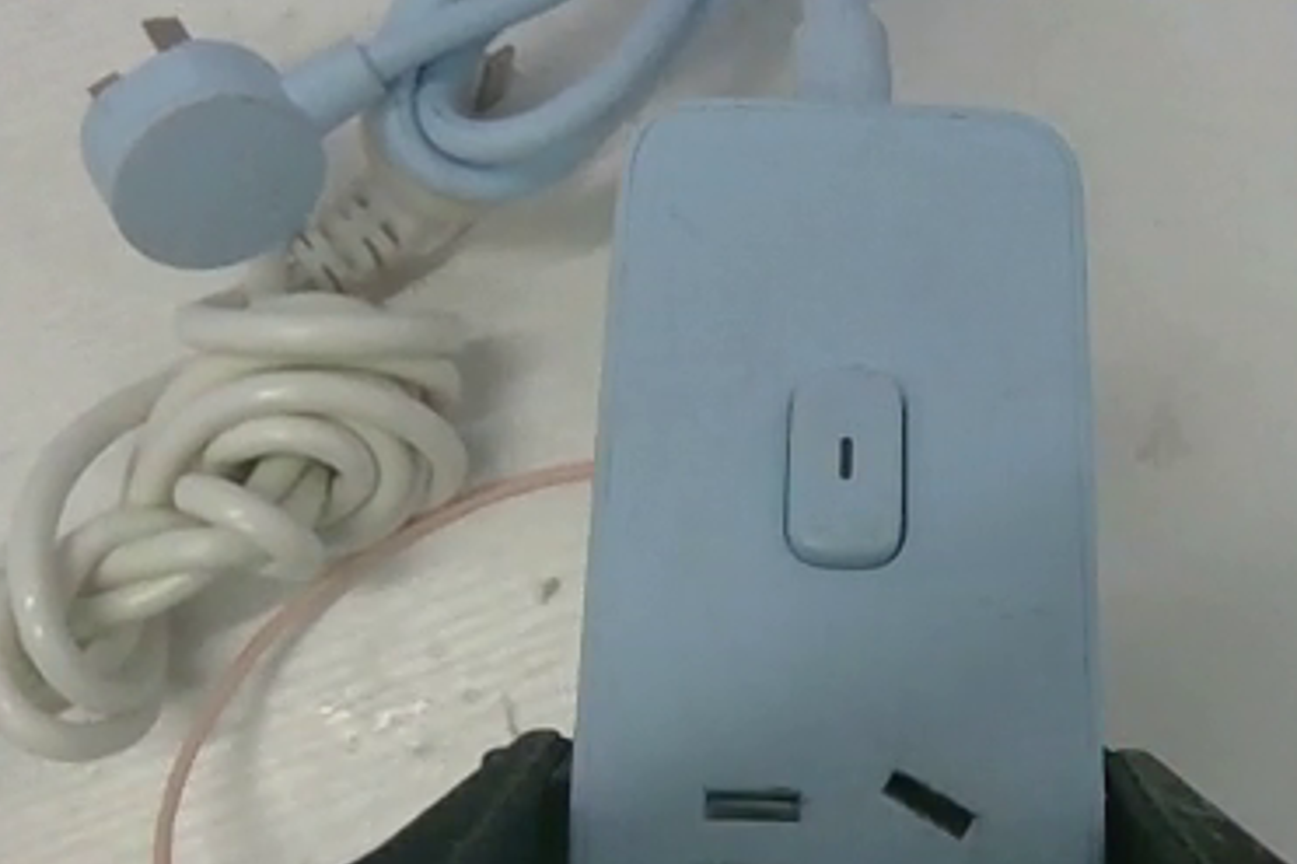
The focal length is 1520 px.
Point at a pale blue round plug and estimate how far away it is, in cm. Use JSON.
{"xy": [204, 155], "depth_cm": 25.7}
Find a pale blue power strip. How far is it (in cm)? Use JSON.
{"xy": [844, 806], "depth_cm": 12.8}
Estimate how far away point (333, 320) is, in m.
0.271
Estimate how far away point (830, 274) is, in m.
0.144
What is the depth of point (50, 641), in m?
0.269
